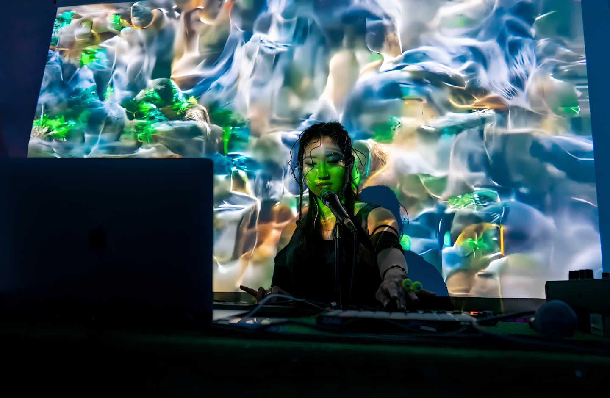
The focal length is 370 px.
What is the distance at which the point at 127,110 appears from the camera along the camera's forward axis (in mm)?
2941

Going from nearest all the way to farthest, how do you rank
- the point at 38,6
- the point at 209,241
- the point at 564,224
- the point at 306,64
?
the point at 209,241
the point at 38,6
the point at 564,224
the point at 306,64

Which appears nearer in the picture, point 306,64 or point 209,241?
point 209,241

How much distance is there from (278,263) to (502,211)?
1520mm

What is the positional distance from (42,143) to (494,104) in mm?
3400

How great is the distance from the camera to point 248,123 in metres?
2.77

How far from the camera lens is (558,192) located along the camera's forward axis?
91.9 inches

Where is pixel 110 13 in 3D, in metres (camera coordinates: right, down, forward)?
(-1.60, -1.53, 3.06)

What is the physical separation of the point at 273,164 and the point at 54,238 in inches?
84.4

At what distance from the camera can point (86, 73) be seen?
3.03m

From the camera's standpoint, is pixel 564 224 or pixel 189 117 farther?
pixel 189 117

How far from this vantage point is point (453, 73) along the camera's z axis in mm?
2543

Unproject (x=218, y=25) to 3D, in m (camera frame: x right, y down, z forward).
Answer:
(-0.68, -1.36, 2.89)

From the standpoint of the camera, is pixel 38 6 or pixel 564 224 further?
pixel 564 224

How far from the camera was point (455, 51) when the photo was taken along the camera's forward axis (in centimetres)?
255

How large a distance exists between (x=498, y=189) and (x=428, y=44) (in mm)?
1111

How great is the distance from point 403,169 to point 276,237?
1.00m

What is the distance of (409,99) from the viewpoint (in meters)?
2.57

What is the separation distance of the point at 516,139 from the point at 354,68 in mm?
1191

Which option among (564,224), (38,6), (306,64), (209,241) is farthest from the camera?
(306,64)

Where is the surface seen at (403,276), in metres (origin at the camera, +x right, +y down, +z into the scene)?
(0.26, 0.20, 0.96)

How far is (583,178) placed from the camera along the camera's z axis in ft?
7.61

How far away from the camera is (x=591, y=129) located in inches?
92.2
